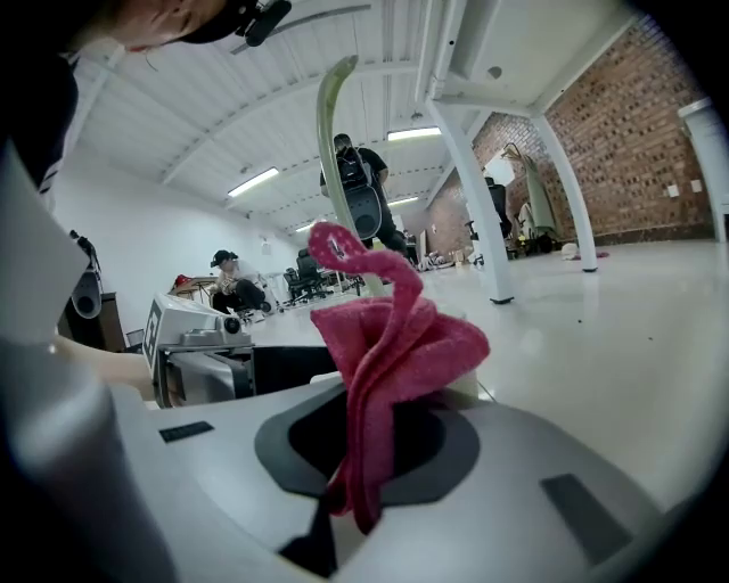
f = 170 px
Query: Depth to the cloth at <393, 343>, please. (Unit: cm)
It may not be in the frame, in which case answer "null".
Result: Around 7 centimeters.
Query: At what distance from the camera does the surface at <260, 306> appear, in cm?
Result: Maybe 180 centimeters.
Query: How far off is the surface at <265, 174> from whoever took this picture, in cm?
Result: I'd estimate 252 centimeters.
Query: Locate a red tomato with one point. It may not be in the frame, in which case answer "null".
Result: null
